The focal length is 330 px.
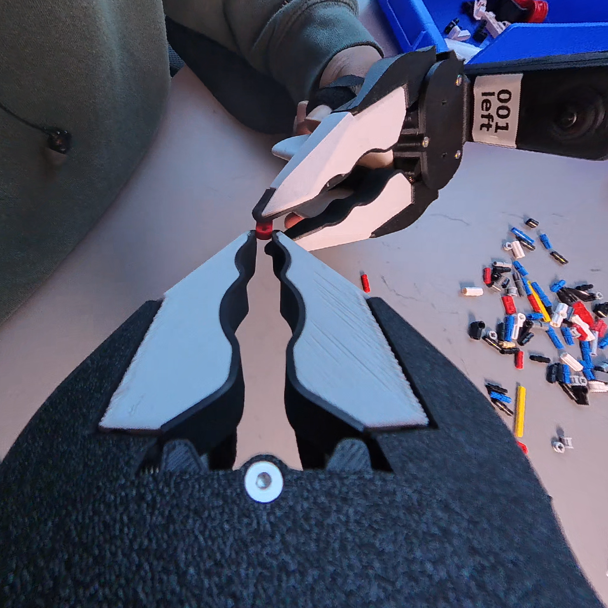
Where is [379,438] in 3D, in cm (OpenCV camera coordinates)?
(1.3, 2.4, 6.7)

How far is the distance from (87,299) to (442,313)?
0.287 m

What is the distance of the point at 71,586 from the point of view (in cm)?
4.3

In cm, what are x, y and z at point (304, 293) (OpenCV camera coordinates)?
(-0.1, -0.4, 10.0)

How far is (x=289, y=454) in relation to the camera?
0.244 m

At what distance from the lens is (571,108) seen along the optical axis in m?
0.161

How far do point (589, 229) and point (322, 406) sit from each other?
44.2 cm

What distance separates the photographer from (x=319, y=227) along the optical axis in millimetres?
159

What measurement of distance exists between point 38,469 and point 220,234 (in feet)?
0.745

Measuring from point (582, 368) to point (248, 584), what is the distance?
369 millimetres

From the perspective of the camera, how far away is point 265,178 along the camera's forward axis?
28.8cm

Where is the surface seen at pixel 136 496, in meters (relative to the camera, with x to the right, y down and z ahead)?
(-0.026, 0.028, 0.051)

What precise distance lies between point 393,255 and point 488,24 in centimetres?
36.5

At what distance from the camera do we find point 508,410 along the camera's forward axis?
0.974 feet

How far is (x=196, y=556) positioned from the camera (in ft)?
0.153

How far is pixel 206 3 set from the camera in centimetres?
25.5

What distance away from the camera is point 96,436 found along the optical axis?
6.1cm

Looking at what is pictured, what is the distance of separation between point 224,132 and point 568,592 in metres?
0.325
